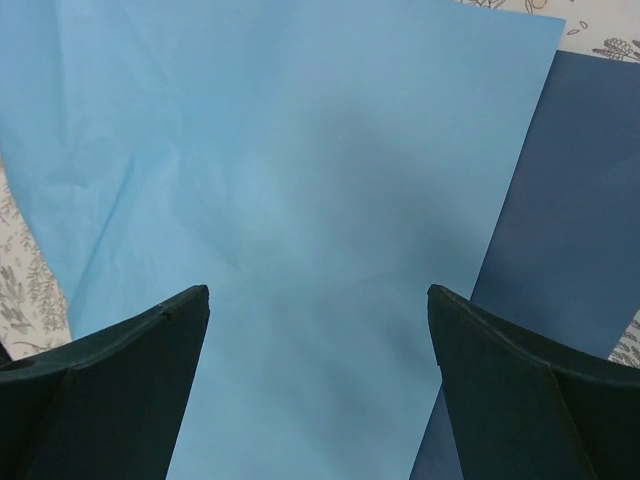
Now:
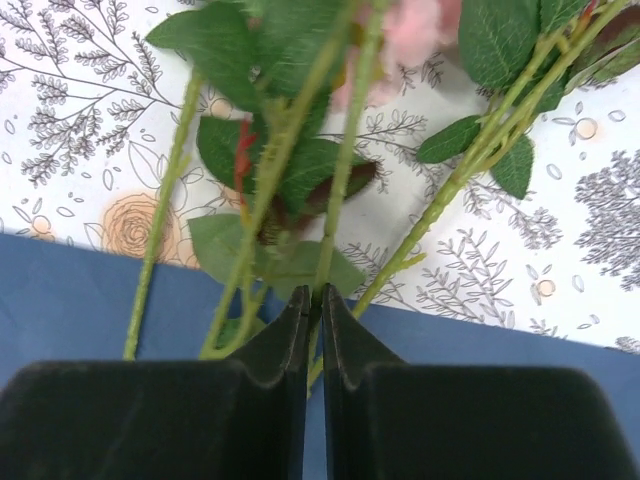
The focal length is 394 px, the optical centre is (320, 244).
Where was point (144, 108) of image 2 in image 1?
out of view
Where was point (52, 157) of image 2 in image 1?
out of view
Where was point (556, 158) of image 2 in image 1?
out of view
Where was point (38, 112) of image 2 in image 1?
out of view
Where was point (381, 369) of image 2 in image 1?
on the gripper
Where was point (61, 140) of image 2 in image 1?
out of view
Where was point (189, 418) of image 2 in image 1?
on the gripper
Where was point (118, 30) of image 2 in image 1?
out of view
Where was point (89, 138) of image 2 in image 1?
out of view
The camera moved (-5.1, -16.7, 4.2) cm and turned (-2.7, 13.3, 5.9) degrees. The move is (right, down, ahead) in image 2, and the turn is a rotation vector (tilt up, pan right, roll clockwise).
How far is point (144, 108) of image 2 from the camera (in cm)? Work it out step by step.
Match in image 1: out of view, so can't triangulate
Depth ≈ 18.5 cm
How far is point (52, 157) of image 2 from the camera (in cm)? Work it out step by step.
Match in image 1: out of view, so can't triangulate
Depth ≈ 19.0 cm
